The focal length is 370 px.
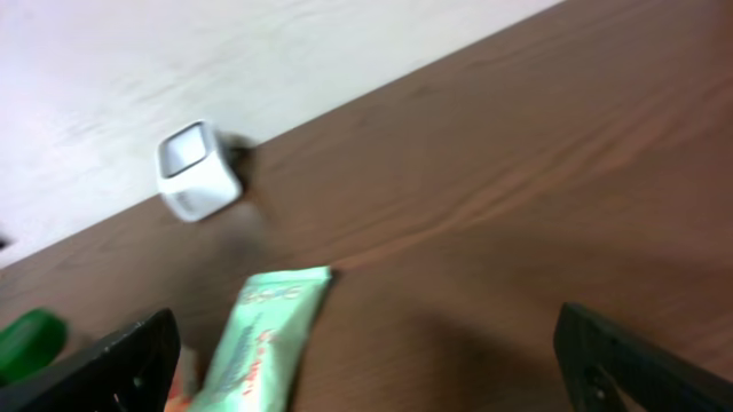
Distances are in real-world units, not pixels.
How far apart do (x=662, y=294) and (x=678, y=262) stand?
2.4 centimetres

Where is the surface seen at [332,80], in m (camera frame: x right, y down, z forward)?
(-0.046, -0.189, 0.566)

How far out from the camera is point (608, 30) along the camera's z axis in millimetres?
412

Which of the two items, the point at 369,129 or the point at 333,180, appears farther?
the point at 369,129

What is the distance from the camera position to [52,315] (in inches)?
11.93

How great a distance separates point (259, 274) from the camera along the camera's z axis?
326 millimetres

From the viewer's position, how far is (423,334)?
24.0cm

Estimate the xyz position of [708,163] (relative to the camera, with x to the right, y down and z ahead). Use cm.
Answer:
(22.7, -2.7, 24.2)

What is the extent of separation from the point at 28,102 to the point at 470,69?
63.4cm

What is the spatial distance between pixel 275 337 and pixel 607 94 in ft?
1.15

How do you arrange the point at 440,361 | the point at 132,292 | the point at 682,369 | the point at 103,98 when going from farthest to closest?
the point at 103,98 > the point at 132,292 > the point at 440,361 > the point at 682,369

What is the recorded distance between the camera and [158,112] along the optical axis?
56.7 cm

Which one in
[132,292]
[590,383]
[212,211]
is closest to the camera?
[590,383]

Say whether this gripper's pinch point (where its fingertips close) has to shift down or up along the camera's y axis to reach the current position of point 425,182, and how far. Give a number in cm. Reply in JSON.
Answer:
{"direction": "up", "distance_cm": 5.6}

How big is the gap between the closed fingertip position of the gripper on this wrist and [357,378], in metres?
0.16

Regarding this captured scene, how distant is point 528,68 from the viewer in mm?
425

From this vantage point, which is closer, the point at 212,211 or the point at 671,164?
the point at 671,164

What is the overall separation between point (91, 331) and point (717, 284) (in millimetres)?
545

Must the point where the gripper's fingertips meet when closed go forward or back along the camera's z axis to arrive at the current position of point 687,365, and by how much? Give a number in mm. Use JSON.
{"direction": "back", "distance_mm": 30}

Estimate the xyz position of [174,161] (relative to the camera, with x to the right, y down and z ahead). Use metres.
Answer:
(-0.250, -0.057, 0.492)

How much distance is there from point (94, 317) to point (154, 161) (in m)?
0.28

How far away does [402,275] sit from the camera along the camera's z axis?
28.3 cm

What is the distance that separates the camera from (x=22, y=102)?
53.9cm

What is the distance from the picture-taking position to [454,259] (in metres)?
0.27

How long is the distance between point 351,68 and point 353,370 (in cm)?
44.5

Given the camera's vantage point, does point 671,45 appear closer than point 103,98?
Yes

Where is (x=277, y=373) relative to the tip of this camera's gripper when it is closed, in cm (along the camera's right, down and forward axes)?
(-5.5, 7.5, 14.5)
